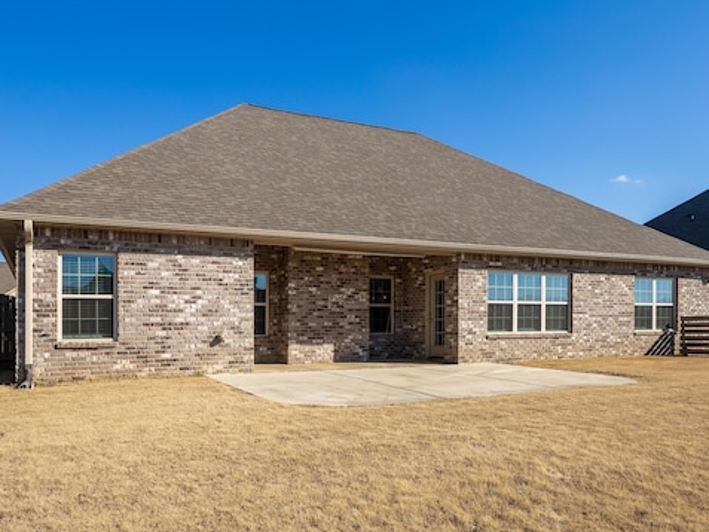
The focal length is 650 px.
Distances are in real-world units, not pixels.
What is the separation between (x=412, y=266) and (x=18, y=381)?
9.56 m

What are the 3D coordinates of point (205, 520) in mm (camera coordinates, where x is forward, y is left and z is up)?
(4549, 1021, -1751)

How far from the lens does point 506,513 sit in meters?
4.71

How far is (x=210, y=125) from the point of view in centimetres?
1718

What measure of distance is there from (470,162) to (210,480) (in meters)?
17.3

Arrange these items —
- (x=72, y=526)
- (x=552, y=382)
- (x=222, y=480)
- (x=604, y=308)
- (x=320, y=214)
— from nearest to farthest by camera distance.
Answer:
(x=72, y=526) < (x=222, y=480) < (x=552, y=382) < (x=320, y=214) < (x=604, y=308)

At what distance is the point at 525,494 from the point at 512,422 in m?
2.78

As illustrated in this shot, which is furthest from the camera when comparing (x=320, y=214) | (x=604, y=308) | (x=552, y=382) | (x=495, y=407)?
(x=604, y=308)

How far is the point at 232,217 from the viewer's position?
13007mm

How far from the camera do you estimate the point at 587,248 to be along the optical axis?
664 inches

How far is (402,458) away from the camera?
20.1 feet

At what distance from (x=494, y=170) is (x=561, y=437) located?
15334 mm

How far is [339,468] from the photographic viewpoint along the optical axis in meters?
5.77

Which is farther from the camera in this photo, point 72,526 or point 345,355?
point 345,355

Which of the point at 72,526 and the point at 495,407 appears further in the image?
the point at 495,407

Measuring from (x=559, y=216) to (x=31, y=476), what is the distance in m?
16.2

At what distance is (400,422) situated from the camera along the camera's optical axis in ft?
25.8

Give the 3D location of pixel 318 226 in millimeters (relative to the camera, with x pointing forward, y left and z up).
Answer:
(13814, 755, 838)

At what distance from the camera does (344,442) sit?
268 inches

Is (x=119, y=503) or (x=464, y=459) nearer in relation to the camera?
(x=119, y=503)

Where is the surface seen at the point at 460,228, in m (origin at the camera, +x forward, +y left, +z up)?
(15.83, -2.57, 0.93)

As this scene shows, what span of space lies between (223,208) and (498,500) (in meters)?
9.59

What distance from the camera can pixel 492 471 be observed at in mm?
5655
